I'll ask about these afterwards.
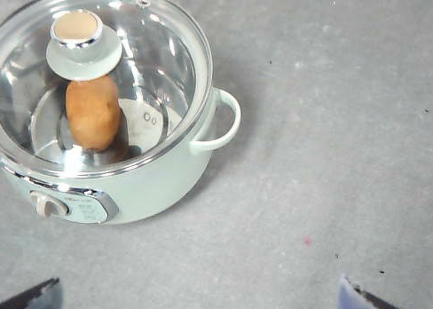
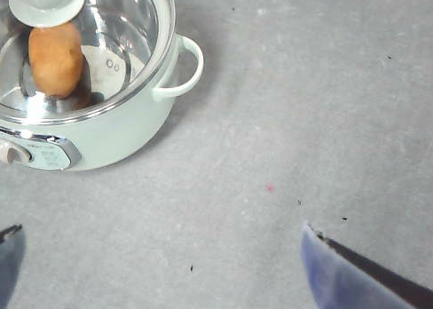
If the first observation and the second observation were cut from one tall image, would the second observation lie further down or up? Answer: Down
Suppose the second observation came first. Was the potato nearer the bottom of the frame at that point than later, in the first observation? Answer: No
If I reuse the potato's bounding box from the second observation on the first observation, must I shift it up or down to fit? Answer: Down
